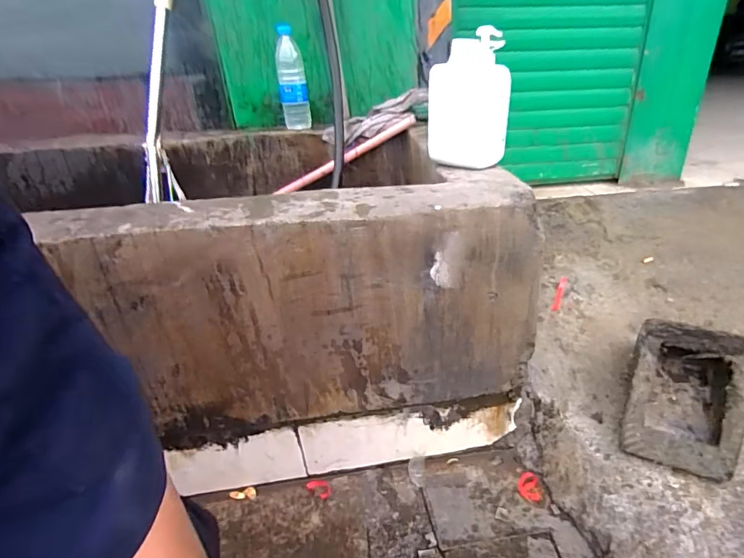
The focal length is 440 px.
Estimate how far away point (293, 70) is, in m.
1.063
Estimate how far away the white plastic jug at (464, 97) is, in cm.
77.2
